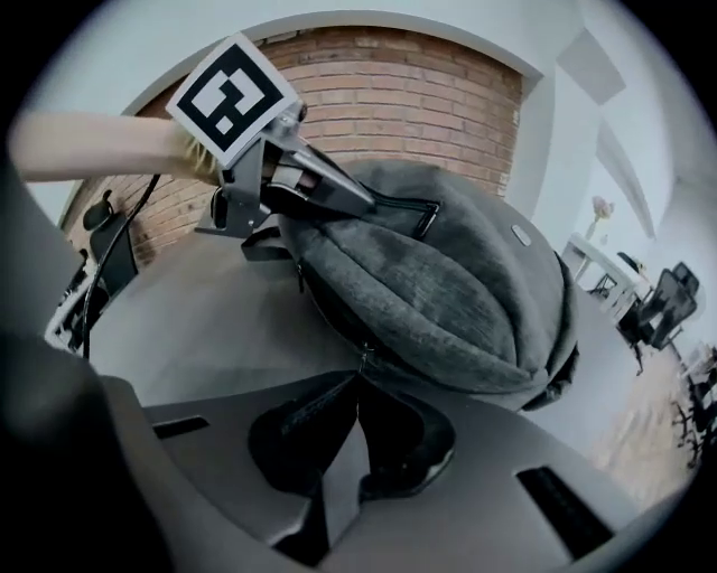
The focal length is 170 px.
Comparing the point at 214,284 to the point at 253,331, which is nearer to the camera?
the point at 253,331

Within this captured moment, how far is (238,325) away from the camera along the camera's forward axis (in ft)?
0.563

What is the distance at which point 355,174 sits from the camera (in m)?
0.198

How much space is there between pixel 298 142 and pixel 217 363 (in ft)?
0.733

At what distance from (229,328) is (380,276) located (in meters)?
0.183

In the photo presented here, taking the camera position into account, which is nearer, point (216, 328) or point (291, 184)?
point (291, 184)

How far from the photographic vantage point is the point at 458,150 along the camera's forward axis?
1.647 feet

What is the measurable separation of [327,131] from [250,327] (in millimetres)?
662

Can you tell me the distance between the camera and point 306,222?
180 millimetres

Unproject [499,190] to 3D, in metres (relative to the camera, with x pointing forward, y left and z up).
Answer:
(0.596, -0.652, 0.456)

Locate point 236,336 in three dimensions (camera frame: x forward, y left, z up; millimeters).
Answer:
(160, 136, -54)

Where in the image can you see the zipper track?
(331, 312)

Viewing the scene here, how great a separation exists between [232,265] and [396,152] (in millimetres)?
640

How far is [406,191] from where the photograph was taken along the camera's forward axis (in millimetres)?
159

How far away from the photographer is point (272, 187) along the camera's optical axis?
4.77 inches

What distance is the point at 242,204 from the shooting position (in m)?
0.121

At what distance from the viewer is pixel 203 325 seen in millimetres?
169
